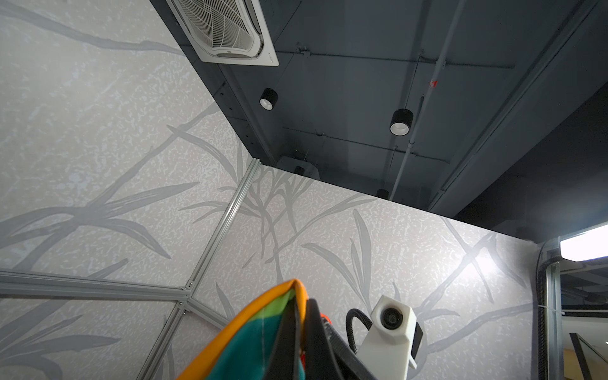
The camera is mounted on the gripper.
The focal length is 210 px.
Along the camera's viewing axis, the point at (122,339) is 61 centimeters out.
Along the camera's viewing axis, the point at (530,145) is 199 centimeters out.
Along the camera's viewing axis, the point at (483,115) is 240 centimeters out.
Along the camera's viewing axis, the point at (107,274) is 53 centimeters out.
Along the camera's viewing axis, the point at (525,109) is 177 centimeters out.
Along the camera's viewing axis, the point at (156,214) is 61 centimeters out.
